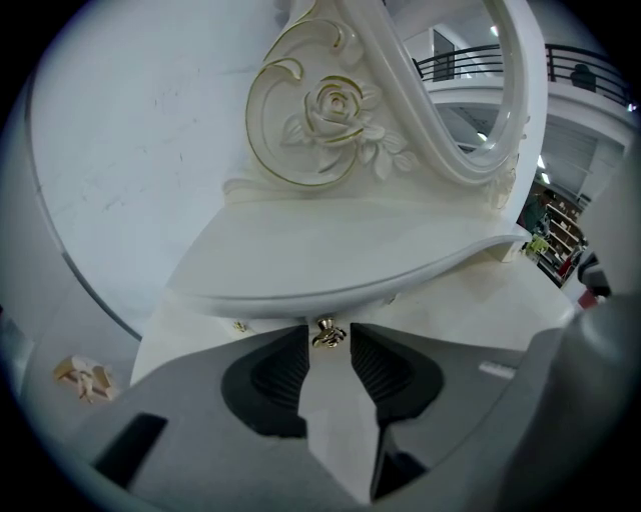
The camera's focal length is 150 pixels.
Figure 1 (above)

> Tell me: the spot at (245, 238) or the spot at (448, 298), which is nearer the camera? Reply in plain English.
Looks like the spot at (245, 238).
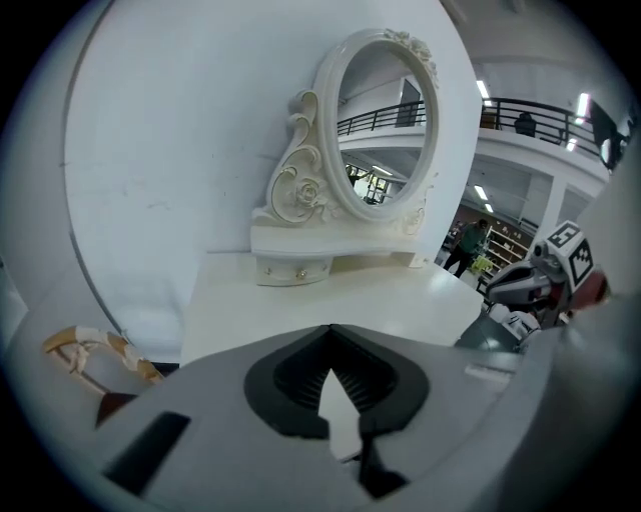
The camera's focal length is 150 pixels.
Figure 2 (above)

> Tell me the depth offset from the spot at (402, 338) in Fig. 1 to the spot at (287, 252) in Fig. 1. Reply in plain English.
45 millimeters.
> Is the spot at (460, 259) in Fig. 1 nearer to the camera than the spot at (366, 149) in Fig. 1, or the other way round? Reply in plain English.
The spot at (460, 259) in Fig. 1 is nearer.
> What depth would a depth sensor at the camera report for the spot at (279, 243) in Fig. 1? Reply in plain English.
110 millimeters.
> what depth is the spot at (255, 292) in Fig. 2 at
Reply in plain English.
The camera is 300 millimeters from the spot at (255, 292) in Fig. 2.
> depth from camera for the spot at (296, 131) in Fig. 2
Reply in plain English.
290 millimeters or so.
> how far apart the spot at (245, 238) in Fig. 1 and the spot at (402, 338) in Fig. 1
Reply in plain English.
It's about 125 millimeters.
